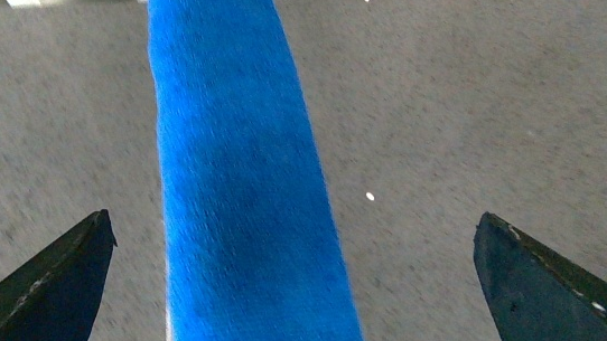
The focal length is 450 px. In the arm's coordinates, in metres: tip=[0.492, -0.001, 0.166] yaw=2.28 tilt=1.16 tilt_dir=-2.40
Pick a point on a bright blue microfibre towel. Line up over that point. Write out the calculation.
Bright blue microfibre towel: pixel (262, 311)
Going straight down, the gripper lands at: (280, 330)
Offset right in the picture ≈ -0.006 m
Offset up in the picture ≈ 0.007 m
Picture right, in the arm's axes = (cos(yaw), sin(yaw)) = (cos(2.28), sin(2.28)) = (-0.651, 0.759)
Picture up, in the arm's axes = (-sin(yaw), cos(yaw)) = (-0.759, -0.651)
Move = offset right * picture right + offset up * picture up = -0.006 * (-0.651, 0.759) + 0.007 * (-0.759, -0.651) = (-0.001, -0.009) m
New position = tip + move = (0.492, -0.001) + (-0.001, -0.009) = (0.491, -0.010) m
Length of the move = sqrt((-0.001)^2 + (-0.009)^2) = 0.009 m
Lined up already (within 0.02 m)? 0.009 < 0.02, so yes
